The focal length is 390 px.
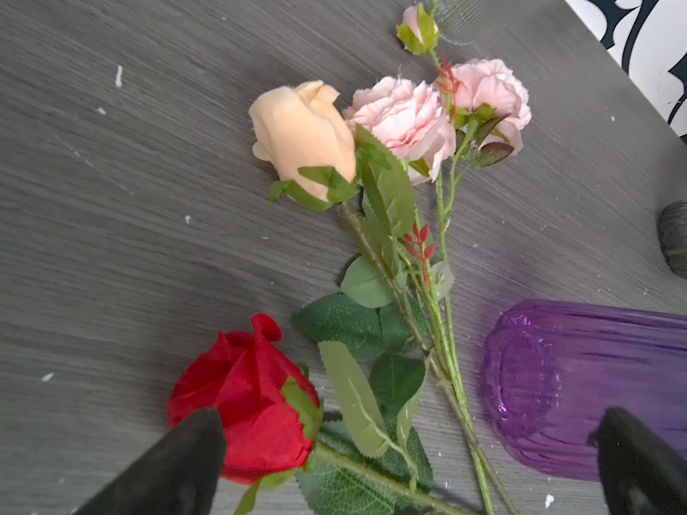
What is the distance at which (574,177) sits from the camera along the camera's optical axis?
1.253ft

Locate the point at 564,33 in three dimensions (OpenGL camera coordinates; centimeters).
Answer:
(27.1, 25.7, -42.2)

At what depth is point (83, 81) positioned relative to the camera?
185mm

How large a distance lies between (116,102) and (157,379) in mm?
116

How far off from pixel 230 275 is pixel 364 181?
0.268 feet

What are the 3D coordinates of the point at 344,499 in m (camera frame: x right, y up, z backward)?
(0.003, -0.112, -0.215)

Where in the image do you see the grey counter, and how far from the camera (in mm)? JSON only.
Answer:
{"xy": [10, 116], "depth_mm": 172}

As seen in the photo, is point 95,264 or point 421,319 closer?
point 95,264

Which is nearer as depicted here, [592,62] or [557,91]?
[557,91]

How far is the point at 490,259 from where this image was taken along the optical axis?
30.0 centimetres

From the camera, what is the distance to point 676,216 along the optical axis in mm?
459

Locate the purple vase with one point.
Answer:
[681, 390]

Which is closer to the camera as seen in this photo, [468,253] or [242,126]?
[242,126]

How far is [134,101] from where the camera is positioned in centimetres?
19.3

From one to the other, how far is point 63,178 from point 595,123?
0.50 m

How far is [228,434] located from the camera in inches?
6.08

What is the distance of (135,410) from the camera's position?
0.18 m

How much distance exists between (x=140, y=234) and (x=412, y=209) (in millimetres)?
126

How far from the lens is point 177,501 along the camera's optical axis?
93mm
